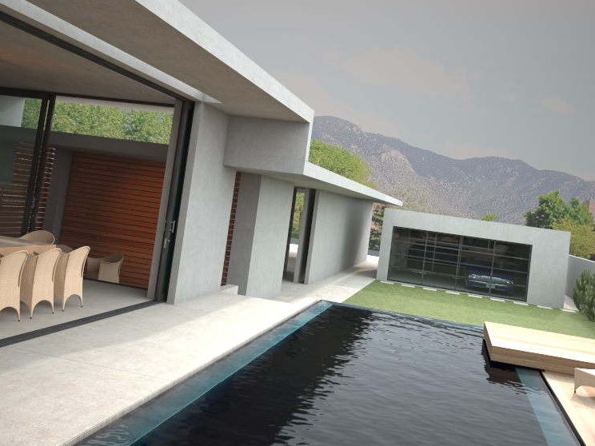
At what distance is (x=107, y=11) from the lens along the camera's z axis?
587 cm

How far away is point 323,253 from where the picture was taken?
2435 centimetres

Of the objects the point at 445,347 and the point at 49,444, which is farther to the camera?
the point at 445,347

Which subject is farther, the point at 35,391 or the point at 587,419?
the point at 587,419

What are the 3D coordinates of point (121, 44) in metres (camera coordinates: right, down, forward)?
(-1.87, -1.88, 7.27)

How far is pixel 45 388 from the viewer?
20.4ft

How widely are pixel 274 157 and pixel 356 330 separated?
10.9ft

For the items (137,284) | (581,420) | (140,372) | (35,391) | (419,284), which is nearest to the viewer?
(35,391)

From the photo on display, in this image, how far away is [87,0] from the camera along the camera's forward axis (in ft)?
18.3

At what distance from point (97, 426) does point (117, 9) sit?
3331 mm

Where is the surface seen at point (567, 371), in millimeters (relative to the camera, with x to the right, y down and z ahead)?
(3653, 1986, 9998)

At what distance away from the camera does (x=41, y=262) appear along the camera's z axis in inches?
346

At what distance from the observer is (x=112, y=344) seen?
8103 mm

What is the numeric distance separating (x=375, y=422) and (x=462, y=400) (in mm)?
1635

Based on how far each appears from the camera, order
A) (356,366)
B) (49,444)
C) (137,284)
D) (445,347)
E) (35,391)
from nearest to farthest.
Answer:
(49,444) < (35,391) < (356,366) < (445,347) < (137,284)

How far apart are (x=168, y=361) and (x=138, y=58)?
3.41 metres

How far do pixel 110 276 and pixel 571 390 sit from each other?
361 inches

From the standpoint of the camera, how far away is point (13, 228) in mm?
12841

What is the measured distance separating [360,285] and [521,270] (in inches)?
264

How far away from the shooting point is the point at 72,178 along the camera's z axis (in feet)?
54.7

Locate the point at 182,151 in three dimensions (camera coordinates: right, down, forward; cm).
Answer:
(-186, -115, 1133)

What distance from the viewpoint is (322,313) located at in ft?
41.4

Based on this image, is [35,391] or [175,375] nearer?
[35,391]
